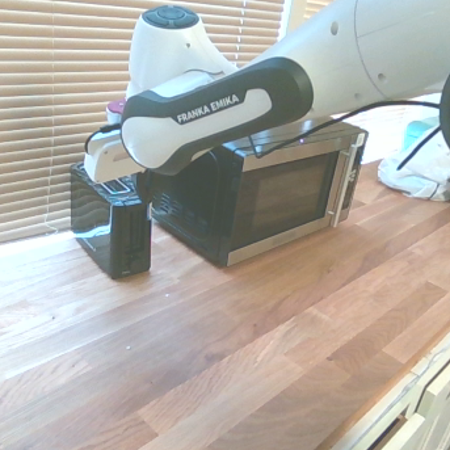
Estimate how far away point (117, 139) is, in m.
0.723
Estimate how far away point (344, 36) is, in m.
0.442
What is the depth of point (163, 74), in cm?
64.3
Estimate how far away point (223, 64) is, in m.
0.632
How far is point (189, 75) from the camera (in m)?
0.620
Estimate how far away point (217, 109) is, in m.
0.509
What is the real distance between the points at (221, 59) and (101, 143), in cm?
20.5
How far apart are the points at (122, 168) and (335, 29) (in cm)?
41.6
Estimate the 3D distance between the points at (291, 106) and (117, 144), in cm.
33.2
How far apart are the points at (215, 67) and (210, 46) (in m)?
0.029
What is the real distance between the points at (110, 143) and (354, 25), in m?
0.395
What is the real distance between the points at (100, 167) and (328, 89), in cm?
38.8
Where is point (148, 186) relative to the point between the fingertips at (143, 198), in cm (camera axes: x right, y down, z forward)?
1.5, -1.8, -3.6
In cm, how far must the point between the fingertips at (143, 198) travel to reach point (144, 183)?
5.7
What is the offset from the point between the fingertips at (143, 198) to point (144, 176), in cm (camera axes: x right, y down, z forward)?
1.4, -3.3, -6.4
